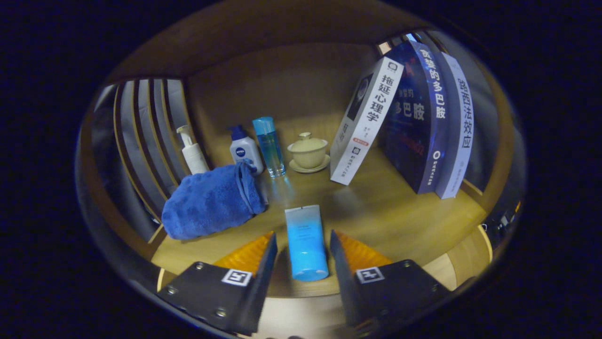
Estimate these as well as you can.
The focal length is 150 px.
**Question:** Give me the depth of pixel (343, 101). Reply in plain English.
**Answer:** The depth is 12.9in.

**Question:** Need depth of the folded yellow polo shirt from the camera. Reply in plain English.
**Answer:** I can't tell, because I don't see any folded yellow polo shirt.

**Question:** Point to a white pump bottle, then give the depth in inches.
**Answer:** (193, 153), 10.7in

**Question:** For this image, determine the depth of the light-blue squeeze tube. Reply in plain English.
**Answer:** The depth is 5.1in.

**Question:** is there a rolled blue towel here
True or false?
**Answer:** True.

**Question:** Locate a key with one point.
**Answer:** I can't tell, because I don't see any key.

**Question:** Point to the saucer, then give the depth in inches.
**Answer:** (309, 170), 11.7in

**Question:** depth of pixel (181, 137)
Reply in plain English.
**Answer:** 10.2in from the camera.

